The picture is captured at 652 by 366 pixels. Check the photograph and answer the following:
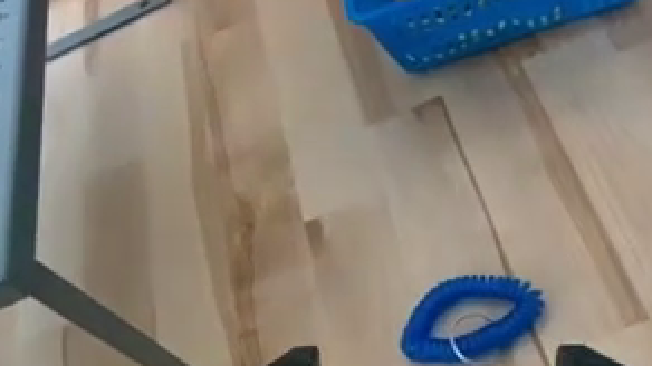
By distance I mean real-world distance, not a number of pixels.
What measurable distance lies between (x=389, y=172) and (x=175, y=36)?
0.681 feet

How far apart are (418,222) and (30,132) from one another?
6.71 inches

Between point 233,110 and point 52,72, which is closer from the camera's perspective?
point 233,110

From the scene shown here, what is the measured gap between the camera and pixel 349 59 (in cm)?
42.1

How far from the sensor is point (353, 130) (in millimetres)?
390

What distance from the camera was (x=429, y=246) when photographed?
0.332 metres

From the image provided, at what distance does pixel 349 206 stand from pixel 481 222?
69 millimetres

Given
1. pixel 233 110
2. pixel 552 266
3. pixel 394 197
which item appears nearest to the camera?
pixel 552 266

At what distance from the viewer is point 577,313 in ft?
0.939

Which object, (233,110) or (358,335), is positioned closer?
(358,335)

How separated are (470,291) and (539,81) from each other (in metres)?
0.121

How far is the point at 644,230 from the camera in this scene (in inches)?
11.60

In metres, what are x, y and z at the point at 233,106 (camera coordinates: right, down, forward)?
(-0.054, -0.045, 0.438)

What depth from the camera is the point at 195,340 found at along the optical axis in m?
0.354

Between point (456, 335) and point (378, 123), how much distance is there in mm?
131

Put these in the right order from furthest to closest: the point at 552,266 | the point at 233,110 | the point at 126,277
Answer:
the point at 233,110
the point at 126,277
the point at 552,266

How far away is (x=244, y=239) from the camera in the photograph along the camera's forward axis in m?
0.378

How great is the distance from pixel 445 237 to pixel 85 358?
7.68 inches

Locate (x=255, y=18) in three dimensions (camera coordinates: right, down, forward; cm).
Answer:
(-4.4, -10.3, 47.5)

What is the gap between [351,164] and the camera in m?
0.378

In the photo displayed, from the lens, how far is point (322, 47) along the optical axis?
0.436 meters

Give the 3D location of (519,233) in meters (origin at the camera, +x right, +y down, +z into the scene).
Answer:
(0.087, 0.023, 0.317)

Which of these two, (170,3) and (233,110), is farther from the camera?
(170,3)
